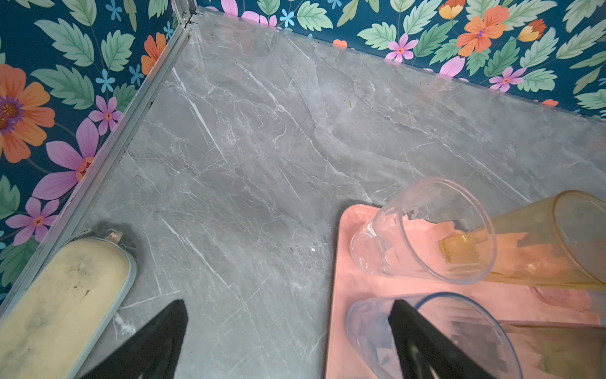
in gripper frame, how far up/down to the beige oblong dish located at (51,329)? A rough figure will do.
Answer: Down: 11 cm
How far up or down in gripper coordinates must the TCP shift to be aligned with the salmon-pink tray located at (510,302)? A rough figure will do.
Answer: Down: 18 cm
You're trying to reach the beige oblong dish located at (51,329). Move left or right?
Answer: Left
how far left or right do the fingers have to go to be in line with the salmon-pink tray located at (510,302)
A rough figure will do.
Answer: Right: 31 cm
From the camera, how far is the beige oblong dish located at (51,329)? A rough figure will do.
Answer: 19 cm
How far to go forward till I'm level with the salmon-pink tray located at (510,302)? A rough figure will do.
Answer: 14 cm
